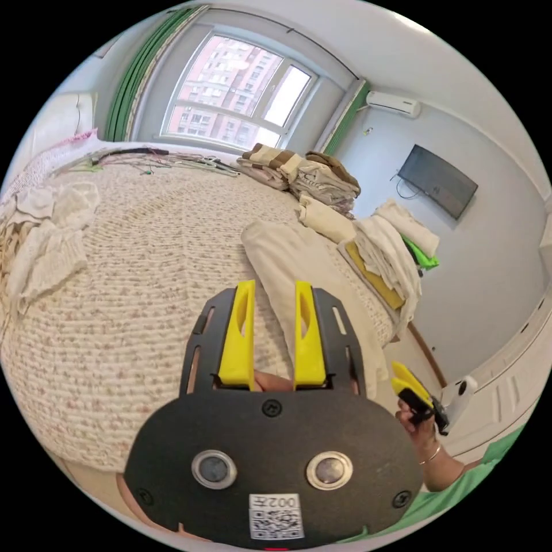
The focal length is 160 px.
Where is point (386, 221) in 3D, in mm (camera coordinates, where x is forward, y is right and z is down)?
(524, 417, -237)

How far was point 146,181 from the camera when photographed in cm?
41.7

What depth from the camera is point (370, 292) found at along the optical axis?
1.564ft

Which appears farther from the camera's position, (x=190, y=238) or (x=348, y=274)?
(x=348, y=274)

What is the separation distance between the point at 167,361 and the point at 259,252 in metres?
0.23

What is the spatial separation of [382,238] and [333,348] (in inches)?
20.79

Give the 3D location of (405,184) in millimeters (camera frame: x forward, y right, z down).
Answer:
(1515, 1657, -1273)

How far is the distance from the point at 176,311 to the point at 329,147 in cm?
313.5

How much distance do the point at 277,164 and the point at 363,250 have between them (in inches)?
27.04

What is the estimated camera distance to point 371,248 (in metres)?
0.48

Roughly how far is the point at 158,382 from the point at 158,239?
265mm

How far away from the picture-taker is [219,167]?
2.484ft

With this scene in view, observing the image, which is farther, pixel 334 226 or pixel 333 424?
pixel 334 226

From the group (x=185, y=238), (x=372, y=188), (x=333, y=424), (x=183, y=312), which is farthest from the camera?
(x=372, y=188)

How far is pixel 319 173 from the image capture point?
0.72 metres

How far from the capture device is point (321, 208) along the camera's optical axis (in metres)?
0.64

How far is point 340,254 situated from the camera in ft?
1.87

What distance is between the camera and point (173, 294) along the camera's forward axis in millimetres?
211

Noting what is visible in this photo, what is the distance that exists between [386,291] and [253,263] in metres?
0.42

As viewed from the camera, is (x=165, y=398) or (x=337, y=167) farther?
(x=337, y=167)

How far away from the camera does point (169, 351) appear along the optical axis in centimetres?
16.0

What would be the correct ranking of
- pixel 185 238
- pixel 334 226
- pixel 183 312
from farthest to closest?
pixel 334 226 → pixel 185 238 → pixel 183 312

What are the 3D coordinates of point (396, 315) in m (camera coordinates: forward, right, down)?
(0.433, 0.375, 0.104)
